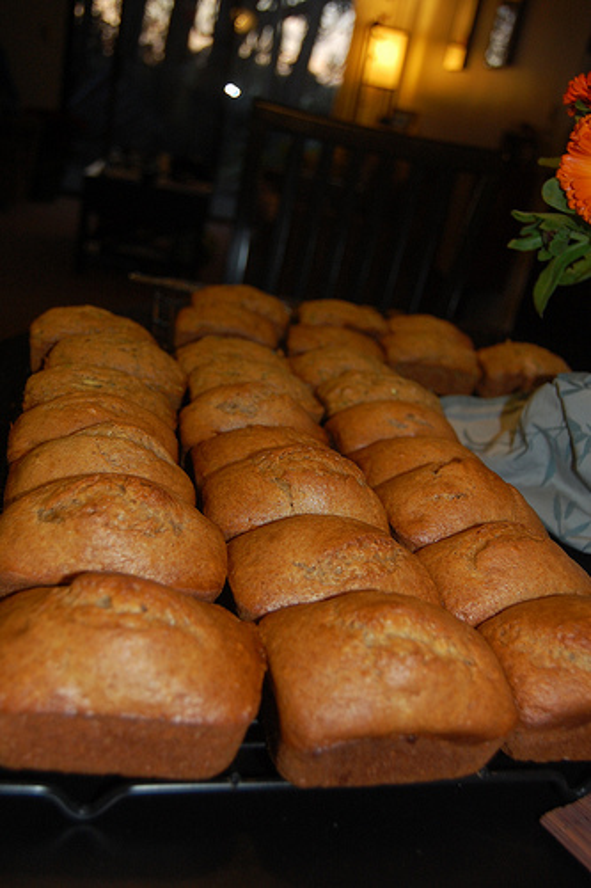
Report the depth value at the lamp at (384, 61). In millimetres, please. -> 4018 mm
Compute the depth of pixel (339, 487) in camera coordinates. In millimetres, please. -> 1226 mm
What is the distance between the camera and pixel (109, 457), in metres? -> 1.194 m
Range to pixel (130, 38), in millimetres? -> 4151 mm
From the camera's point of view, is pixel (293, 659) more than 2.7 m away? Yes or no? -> No
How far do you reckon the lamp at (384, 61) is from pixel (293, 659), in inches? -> 137.8 in
